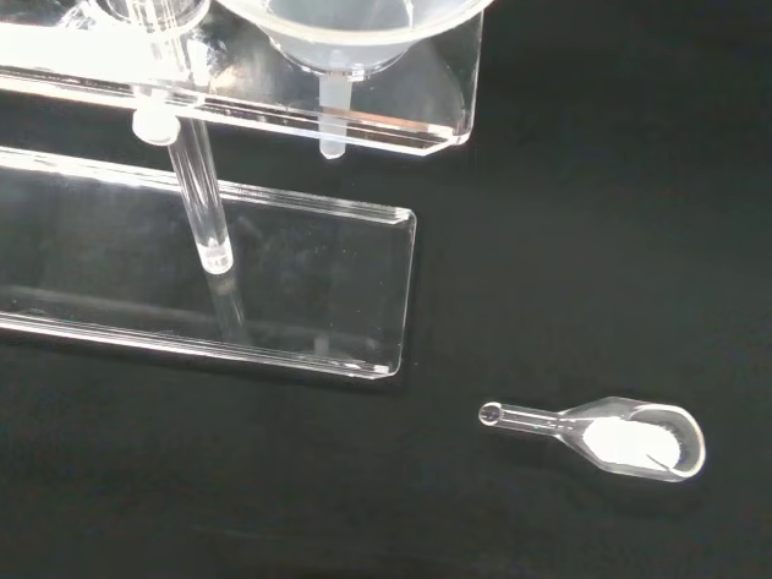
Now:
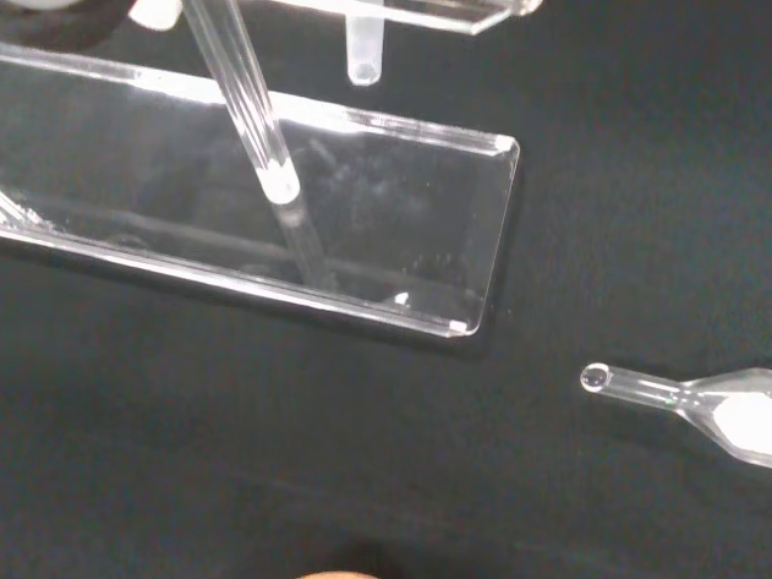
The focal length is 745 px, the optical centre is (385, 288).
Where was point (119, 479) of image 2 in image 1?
[80, 534]
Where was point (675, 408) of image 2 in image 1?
[554, 433]
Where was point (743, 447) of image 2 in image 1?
[607, 461]
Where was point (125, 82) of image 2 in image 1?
[58, 172]
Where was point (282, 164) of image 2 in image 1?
[221, 241]
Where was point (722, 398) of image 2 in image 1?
[588, 422]
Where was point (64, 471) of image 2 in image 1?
[26, 531]
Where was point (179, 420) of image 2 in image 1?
[133, 475]
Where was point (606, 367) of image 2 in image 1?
[498, 404]
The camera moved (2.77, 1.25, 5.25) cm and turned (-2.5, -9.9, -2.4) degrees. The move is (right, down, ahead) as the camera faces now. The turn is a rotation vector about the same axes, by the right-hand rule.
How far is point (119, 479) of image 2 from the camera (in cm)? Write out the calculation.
In image 1: (80, 534)
Lens distortion: small
With the camera's turn undone = (80, 534) rotated by (2.5, 9.9, 2.4) degrees = (216, 477)
Shift in x = 216 − 119 = 97 px
Pixels from centre = 216 − 385 = -169 px
Depth = (focal length × move right − pixels from centre × move ahead) ÷ shift = (745 × 2.77 − (-169) × 5.25) ÷ 97 = (2063.65 − (-887.25)) ÷ 97 = 2950.9 ÷ 97 = 30.4 cm
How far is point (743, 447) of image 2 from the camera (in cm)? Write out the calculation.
In image 1: (607, 461)
Lens distortion: small
With the camera's turn undone = (607, 461) rotated by (2.5, 9.9, 2.4) degrees = (746, 450)
Shift in x = 746 − 743 = 3 px, too small to triangulate
Depth by eye ≈ 28.8 cm
